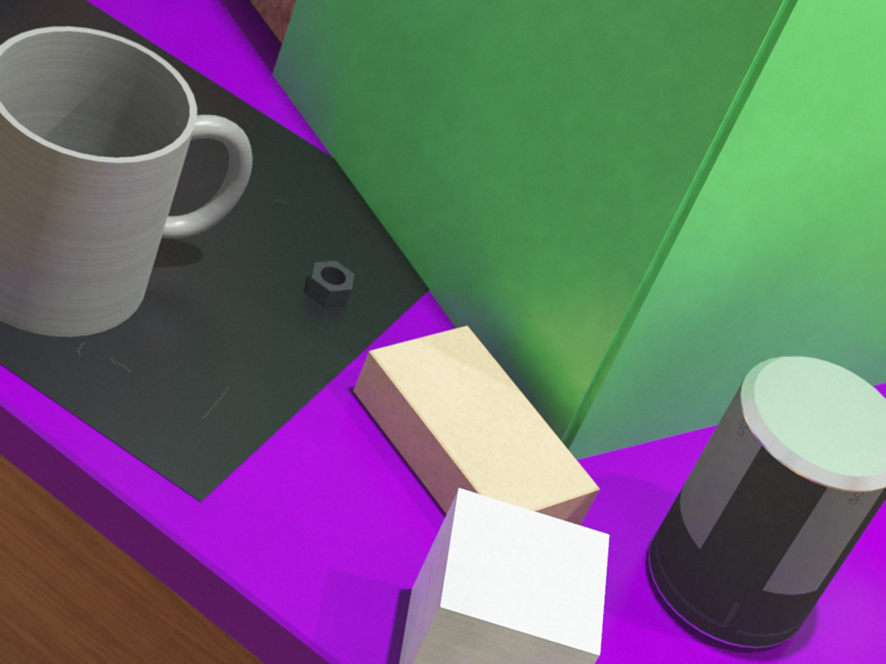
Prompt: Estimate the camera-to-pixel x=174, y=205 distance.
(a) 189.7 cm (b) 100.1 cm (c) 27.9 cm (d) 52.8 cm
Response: b

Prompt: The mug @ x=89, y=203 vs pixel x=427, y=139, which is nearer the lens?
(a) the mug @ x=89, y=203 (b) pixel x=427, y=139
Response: a

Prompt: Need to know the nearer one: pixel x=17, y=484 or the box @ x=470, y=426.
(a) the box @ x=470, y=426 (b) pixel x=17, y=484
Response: a

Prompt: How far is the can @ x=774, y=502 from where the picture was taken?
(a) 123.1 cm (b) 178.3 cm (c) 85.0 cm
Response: c

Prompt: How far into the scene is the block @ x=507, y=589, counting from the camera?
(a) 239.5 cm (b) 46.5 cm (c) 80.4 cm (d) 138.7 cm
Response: c

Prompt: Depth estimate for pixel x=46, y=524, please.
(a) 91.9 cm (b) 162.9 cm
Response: b

